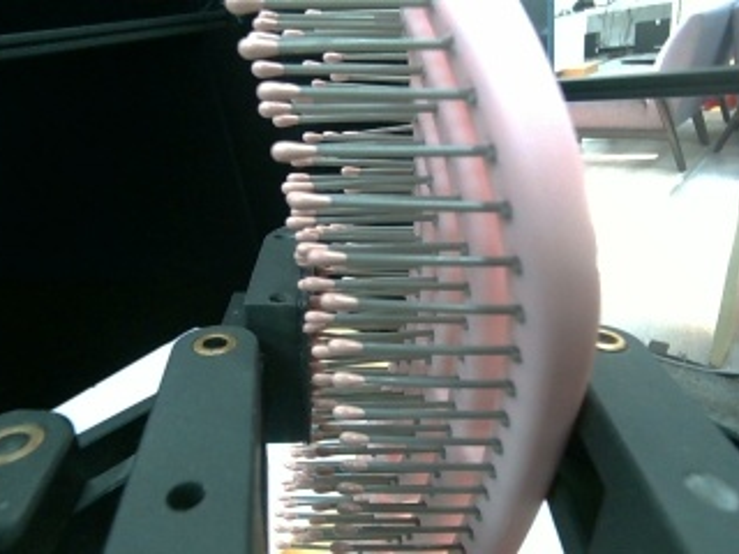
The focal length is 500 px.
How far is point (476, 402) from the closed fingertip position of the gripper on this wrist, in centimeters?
4.5

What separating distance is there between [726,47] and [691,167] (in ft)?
2.270

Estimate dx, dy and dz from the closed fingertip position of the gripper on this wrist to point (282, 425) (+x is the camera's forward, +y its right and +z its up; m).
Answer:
(-0.027, -0.018, -0.019)

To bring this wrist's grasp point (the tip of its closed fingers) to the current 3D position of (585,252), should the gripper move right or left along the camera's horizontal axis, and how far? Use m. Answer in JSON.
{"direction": "right", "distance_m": 0.022}

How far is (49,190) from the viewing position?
0.981 m

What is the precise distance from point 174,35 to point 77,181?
38.1 cm

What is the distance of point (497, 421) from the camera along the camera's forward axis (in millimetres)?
71

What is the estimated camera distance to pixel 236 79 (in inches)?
46.46

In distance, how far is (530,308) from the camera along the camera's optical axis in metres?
0.061

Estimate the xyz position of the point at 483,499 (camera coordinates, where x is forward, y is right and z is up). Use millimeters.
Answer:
(76, 17, -33)

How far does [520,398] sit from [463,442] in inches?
0.48

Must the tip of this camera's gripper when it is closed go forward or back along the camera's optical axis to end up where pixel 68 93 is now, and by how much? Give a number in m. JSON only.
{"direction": "forward", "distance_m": 0.847}

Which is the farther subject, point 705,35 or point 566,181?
point 705,35

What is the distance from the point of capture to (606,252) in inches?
84.68

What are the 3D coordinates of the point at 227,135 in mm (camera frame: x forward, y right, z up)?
(1212, -348, 348)

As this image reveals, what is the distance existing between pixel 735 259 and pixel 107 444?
1.540 m

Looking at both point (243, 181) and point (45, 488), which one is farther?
point (243, 181)

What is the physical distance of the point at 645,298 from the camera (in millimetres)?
1807

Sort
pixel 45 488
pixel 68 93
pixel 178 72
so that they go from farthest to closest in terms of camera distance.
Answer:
pixel 178 72 → pixel 68 93 → pixel 45 488

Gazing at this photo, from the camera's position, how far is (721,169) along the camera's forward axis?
2.803 meters

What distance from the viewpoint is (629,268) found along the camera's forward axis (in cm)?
200.8

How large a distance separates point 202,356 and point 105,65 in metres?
1.143

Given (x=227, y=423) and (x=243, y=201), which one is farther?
(x=243, y=201)

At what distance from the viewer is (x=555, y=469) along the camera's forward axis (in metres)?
0.071

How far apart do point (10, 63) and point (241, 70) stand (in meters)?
0.472

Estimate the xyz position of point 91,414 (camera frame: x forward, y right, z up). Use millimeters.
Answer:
(444, -254, -126)

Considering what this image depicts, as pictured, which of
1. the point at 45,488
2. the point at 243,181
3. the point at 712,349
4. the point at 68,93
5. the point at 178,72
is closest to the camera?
the point at 45,488
